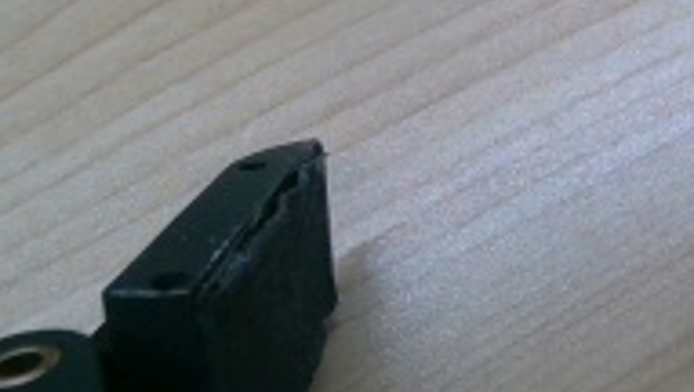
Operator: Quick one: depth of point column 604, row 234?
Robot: The depth is 10.6 cm.
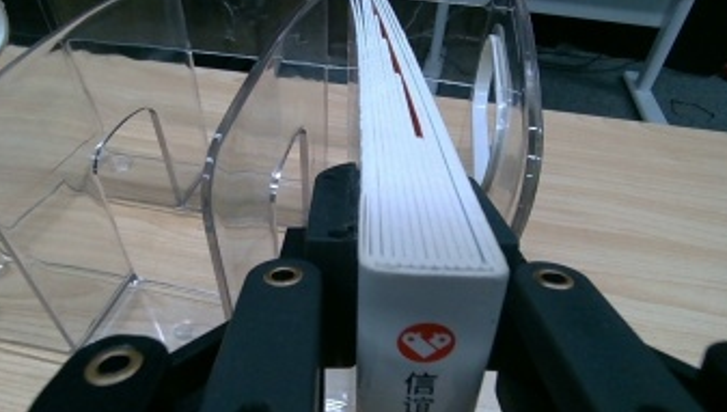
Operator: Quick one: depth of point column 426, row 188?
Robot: The depth is 8.1 cm.
